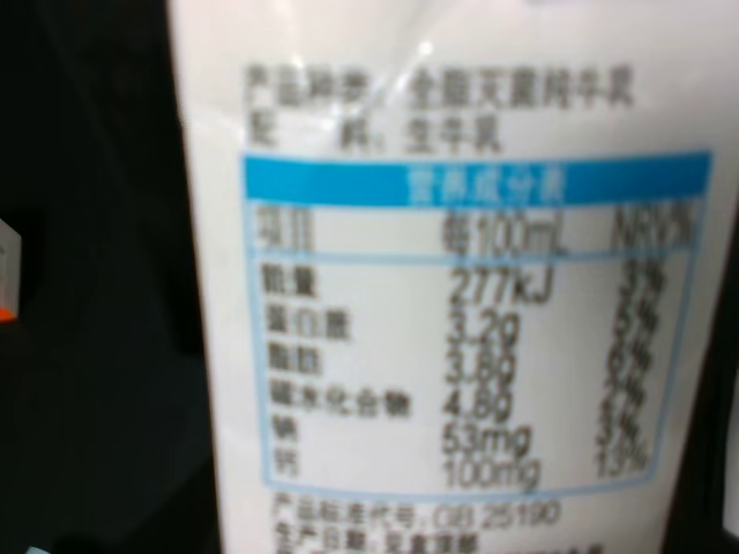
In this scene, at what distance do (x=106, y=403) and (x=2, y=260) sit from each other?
0.10 metres

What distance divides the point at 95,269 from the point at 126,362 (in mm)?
56

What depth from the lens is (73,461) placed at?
37.6 cm

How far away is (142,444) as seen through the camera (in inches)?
14.85

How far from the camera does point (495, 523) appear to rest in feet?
0.17

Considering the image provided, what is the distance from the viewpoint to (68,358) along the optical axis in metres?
0.40

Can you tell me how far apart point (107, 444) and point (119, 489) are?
1.00 inches

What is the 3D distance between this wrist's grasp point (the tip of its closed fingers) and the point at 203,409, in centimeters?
27.8

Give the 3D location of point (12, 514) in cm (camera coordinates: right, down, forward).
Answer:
(-18.9, 12.1, 36.7)

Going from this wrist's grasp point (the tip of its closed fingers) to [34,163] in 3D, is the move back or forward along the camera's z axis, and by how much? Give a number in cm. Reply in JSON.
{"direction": "forward", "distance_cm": 27.1}

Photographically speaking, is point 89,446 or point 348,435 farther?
point 89,446

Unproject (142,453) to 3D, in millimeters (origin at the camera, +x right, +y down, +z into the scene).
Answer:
(-124, 91, 376)

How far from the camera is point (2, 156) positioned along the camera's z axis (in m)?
0.40

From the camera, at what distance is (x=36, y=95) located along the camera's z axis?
38.6 centimetres

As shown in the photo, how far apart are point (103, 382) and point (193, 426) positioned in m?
0.06

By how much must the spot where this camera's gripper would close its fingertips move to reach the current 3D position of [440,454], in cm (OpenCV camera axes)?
(0.1, -1.8, -7.3)

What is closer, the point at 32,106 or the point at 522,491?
the point at 522,491

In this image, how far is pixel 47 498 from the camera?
1.210ft

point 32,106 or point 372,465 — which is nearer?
point 372,465

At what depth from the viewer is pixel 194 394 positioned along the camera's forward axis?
38.5 centimetres

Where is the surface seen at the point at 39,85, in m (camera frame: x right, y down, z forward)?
(-0.182, -0.106, 0.384)

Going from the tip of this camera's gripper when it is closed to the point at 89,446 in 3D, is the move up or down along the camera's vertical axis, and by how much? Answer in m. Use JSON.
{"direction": "down", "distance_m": 0.058}

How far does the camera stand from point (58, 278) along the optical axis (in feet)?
1.31

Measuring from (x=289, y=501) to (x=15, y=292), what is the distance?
1.302 feet
